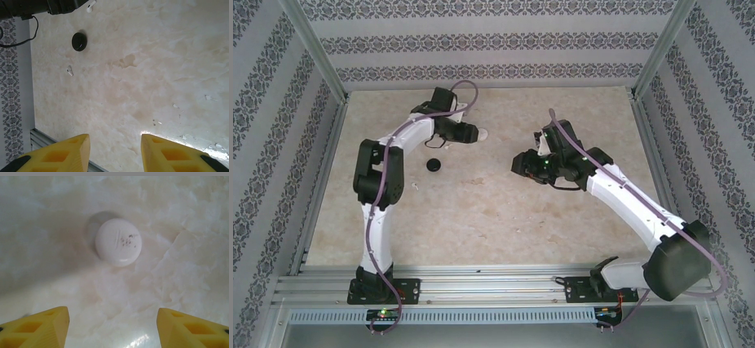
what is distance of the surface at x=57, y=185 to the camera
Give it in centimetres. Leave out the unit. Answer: 14.0
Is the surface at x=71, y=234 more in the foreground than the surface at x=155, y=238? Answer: yep
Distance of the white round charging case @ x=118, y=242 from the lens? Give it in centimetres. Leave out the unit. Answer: 13.9
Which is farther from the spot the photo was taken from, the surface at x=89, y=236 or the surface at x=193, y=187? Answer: surface at x=193, y=187
